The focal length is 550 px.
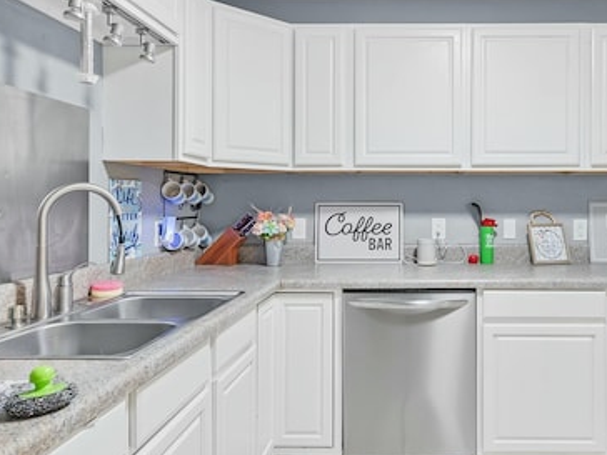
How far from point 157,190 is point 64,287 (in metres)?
1.01

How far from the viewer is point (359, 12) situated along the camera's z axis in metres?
3.04

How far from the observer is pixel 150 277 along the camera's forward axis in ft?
8.77

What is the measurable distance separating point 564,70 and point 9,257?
2.46 m

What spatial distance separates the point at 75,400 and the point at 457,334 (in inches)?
67.3

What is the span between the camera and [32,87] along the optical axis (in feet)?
6.58

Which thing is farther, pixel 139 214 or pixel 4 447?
pixel 139 214

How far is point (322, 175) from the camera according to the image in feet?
10.2

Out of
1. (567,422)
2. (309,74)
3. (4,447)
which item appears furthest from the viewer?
(309,74)

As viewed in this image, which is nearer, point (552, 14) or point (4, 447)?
point (4, 447)

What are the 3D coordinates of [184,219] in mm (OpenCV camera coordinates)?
(-617, -47, 3079)

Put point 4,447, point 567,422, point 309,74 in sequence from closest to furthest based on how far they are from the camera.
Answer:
point 4,447 < point 567,422 < point 309,74

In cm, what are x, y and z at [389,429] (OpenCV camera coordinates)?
(39, 90, 244)

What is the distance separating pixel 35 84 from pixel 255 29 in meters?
1.07

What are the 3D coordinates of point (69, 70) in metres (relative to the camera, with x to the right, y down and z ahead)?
(-0.85, -0.58, 2.20)

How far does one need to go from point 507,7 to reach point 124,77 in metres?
2.02

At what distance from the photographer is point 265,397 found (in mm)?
2386

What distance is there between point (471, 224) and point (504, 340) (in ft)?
2.67

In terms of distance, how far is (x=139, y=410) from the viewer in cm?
130

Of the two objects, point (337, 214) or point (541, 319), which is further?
point (337, 214)

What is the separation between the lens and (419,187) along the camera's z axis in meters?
3.03

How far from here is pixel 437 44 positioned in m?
2.67

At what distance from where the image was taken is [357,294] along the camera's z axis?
8.07 feet
